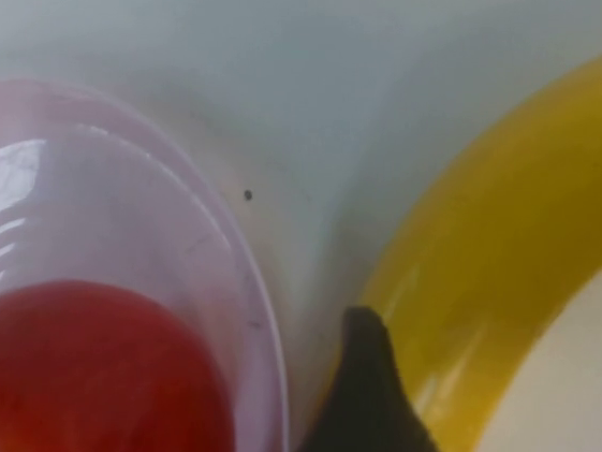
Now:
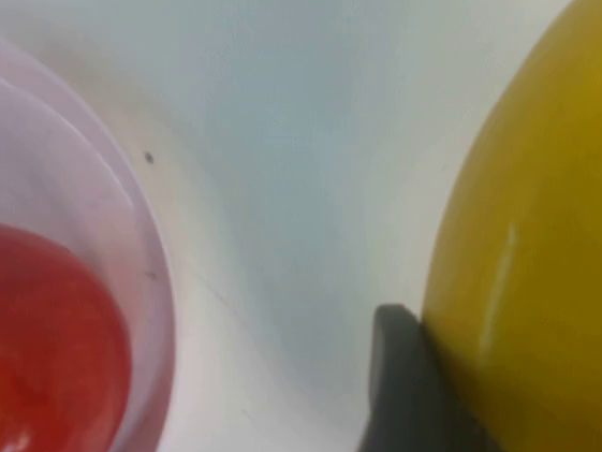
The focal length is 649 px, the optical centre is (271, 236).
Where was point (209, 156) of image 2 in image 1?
[313, 185]
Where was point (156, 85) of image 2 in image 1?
[249, 110]
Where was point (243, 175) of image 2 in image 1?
[353, 205]
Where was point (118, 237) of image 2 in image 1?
[216, 284]
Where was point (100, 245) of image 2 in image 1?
[197, 293]
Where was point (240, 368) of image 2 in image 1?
hidden
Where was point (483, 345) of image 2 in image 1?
moved
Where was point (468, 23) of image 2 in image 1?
out of view
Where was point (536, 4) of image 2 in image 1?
out of view
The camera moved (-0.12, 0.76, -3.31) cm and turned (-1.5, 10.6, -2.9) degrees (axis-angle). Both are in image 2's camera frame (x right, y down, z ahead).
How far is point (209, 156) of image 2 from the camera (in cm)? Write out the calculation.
Match in image 1: (313, 185)
Lens distortion: small
Corrected for the turn = (313, 185) rotated by (1.5, -10.6, 2.9) degrees = (195, 167)
Shift in x = 195 − 209 = -14 px
Pixels from centre = 195 − 271 = -76 px
Depth = (focal length × move right − pixels from centre × move ahead) / shift = (649 × (-0.12) − (-76) × (-3.31)) / (-14) = (-77.88 − 251.56) / (-14) = -329.44 / (-14) = 23.5 cm
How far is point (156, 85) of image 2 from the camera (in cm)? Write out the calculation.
Match in image 1: (249, 110)
Lens distortion: small
Corrected for the turn = (249, 110) rotated by (1.5, -10.6, 2.9) degrees = (133, 85)
Shift in x = 133 − 156 = -23 px
Pixels from centre = 133 − 271 = -138 px
Depth = (focal length × move right − pixels from centre × move ahead) / shift = (649 × (-0.12) − (-138) × (-3.31)) / (-23) = (-77.88 − 456.78) / (-23) = -534.66 / (-23) = 23.2 cm
